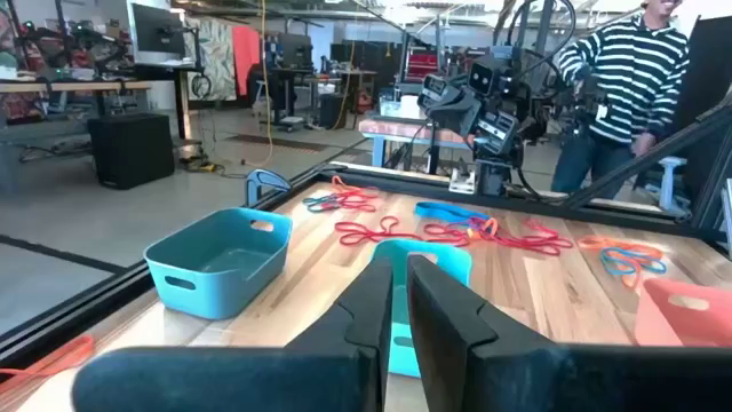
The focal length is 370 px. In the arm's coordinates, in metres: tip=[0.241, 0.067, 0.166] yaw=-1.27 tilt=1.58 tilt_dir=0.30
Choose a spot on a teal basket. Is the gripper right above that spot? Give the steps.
Teal basket: pixel (395, 250)
Spot straight below the gripper: below the image
Gap right in the image: about 0.023 m
Gap up in the image: about 0.277 m
Image right, in the arm's axes = (cos(yaw), sin(yaw)) = (cos(-1.27), sin(-1.27)) = (0.296, -0.955)
Image up, in the arm's axes = (-sin(yaw), cos(yaw)) = (0.955, 0.296)
Move = gap right * image right + gap up * image up = 0.023 * (0.296, -0.955) + 0.277 * (0.955, 0.296) = (0.271, 0.060) m
Target = tip + move = (0.241, 0.067) + (0.271, 0.060) = (0.512, 0.127) m
Length of the move = sqrt(0.271^2 + 0.060^2) = 0.278 m
Lined up (within 0.02 m)? 0.278 >= 0.02, so no
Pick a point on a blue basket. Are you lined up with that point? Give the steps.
Blue basket: pixel (214, 262)
Spot straight below the gripper: below the image
Gap right in the image: about -0.191 m
Gap up in the image: about 0.302 m
Image right, in the arm's axes = (cos(yaw), sin(yaw)) = (cos(-1.27), sin(-1.27)) = (0.296, -0.955)
Image up, in the arm's axes = (-sin(yaw), cos(yaw)) = (0.955, 0.296)
Move = gap right * image right + gap up * image up = -0.191 * (0.296, -0.955) + 0.302 * (0.955, 0.296) = (0.232, 0.272) m
Target = tip + move = (0.241, 0.067) + (0.232, 0.272) = (0.473, 0.339) m
Length of the move = sqrt(0.232^2 + 0.272^2) = 0.358 m
Lined up (within 0.02 m)? 0.358 >= 0.02, so no
